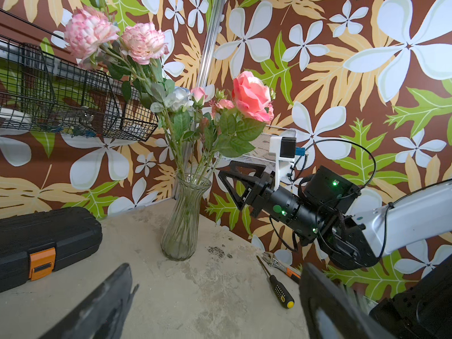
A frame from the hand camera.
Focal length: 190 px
**Question:** What is the lateral distance, with direction, from the gripper tips to the black case at (3,259), in cm? Leave out the unit. Positive means right.
**Answer:** -36.1

**Question:** Approach-axis distance from fingertips to the black case at (3,259), please. I need it in cm. Leave out the unit.
**Answer:** 15.9

